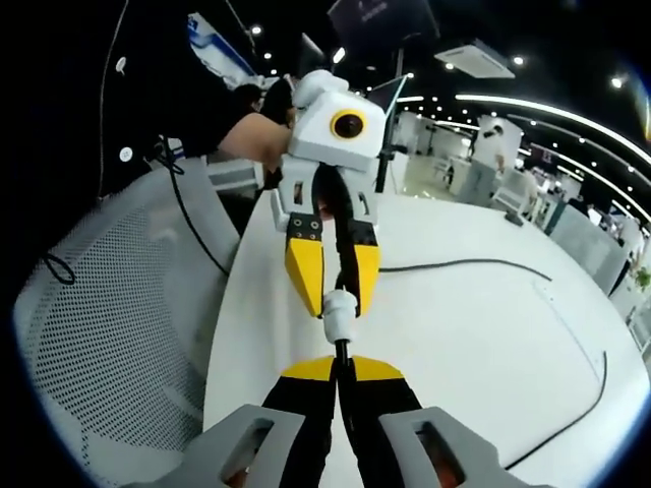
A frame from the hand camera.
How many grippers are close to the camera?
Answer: Two grippers.
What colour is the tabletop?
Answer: The tabletop is white.
Point column 366, row 261 closer than 20 cm to the lens? Reply YES or NO.
Answer: YES.
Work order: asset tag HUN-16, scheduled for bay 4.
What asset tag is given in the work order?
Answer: The asset tag is HUN-16.
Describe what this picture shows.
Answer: Two grippers meet around a small pale object above a table in a large indoor space, with people and bright ceiling lights in the background.
For my depth test, please say which of the spot at column 341, row 306 and point column 450, row 124 is the farther object.
Answer: Point column 450, row 124.
Point column 376, row 310 is how far from the camera? Give it in centimetres.
Answer: 24.9 cm.
Give the 3D distance separating the spot at column 341, row 306 and point column 464, row 412. Give it in centimetres.
Answer: 17.1 cm.
